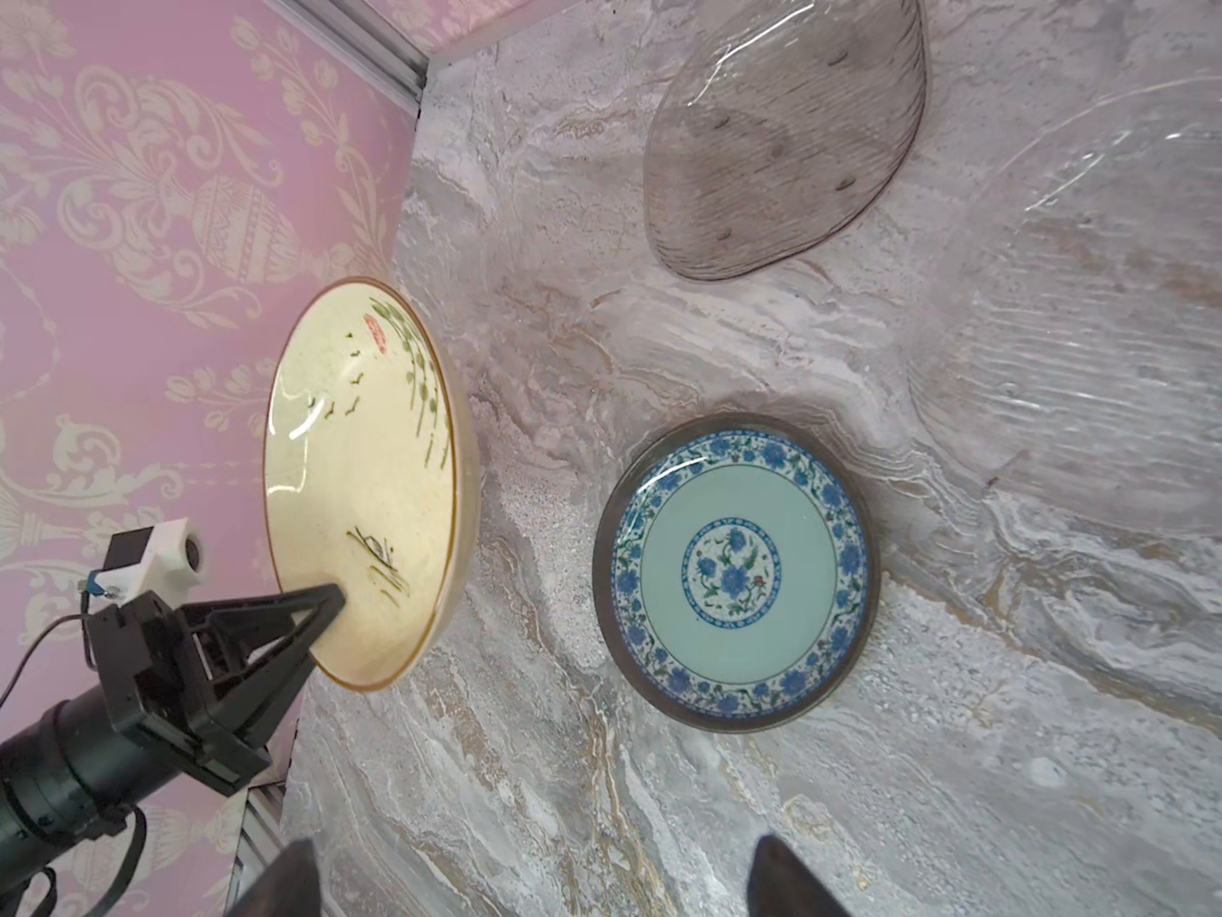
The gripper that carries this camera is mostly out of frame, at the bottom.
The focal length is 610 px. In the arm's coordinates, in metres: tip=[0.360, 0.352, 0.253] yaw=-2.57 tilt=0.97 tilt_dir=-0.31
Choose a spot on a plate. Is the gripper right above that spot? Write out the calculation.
Plate: pixel (737, 557)
Going straight down, the gripper lands at: (895, 744)
Gap right in the image ≈ -0.061 m
Gap up in the image ≈ 0.084 m
Image right, in the arm's axes = (cos(yaw), sin(yaw)) = (cos(-2.57), sin(-2.57)) = (-0.841, -0.541)
Image up, in the arm's axes = (-sin(yaw), cos(yaw)) = (0.541, -0.841)
Move = gap right × image right + gap up × image up = -0.061 × (-0.841, -0.541) + 0.084 × (0.541, -0.841) = (0.097, -0.038) m
Target = tip + move = (0.360, 0.352) + (0.097, -0.038) = (0.457, 0.314) m
Distance to move = √(0.097² + (-0.038)²) = 0.104 m
Lined up (within 0.02 m)? 0.104 ≥ 0.02, so no
